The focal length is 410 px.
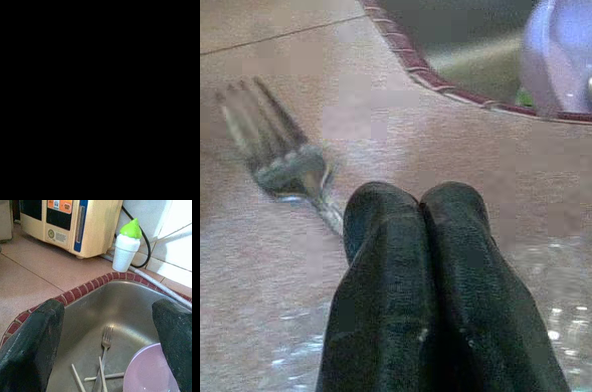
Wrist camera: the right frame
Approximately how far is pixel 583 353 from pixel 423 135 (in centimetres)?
8.6

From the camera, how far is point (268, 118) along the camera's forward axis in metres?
0.164

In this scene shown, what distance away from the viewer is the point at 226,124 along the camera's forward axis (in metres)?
0.166

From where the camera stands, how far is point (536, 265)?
0.355ft

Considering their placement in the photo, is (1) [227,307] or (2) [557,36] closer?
(1) [227,307]

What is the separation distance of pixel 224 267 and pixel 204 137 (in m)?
0.067

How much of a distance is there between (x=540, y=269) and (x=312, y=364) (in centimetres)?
6.2

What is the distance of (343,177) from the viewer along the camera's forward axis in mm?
139

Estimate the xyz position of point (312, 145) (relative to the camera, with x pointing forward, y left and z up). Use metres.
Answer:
(0.152, 0.031, 0.019)

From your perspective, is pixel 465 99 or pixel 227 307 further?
pixel 465 99

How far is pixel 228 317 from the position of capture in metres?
0.108

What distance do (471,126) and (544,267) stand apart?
2.40 inches

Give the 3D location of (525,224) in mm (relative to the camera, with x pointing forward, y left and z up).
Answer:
(117, -37, -8)

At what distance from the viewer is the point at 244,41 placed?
21.9cm

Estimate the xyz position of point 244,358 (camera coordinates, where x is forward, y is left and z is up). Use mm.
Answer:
(101, 37, -40)

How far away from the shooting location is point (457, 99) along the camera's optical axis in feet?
0.526

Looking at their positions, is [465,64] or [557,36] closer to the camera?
[557,36]

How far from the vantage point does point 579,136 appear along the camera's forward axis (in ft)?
0.456

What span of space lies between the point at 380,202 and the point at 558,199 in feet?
0.198

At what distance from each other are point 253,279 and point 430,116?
86 millimetres

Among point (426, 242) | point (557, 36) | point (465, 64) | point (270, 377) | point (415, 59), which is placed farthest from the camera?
point (465, 64)

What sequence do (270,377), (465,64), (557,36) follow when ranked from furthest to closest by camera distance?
(465,64) → (557,36) → (270,377)

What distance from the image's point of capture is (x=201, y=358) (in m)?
0.102
